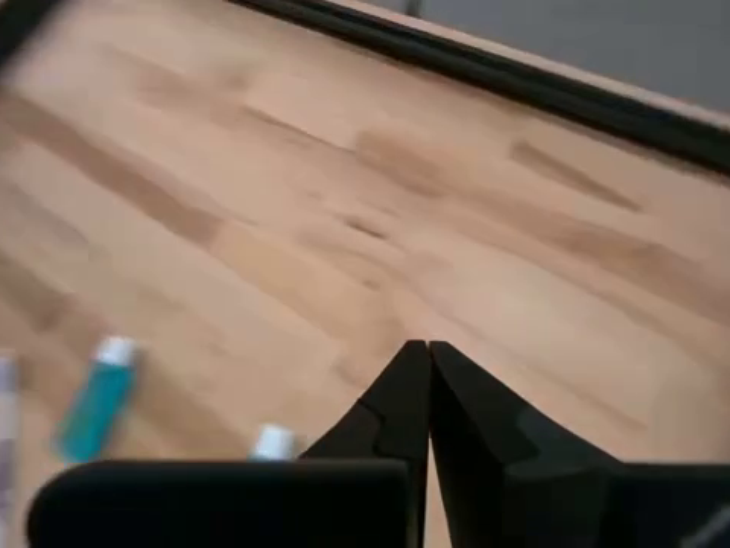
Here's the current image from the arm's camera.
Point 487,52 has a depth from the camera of 38.3 cm.
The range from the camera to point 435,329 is 33.4 cm.
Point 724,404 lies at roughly 27.5 cm from the camera.
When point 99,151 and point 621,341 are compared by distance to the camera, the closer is point 621,341.
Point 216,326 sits 37.9 cm from the camera.
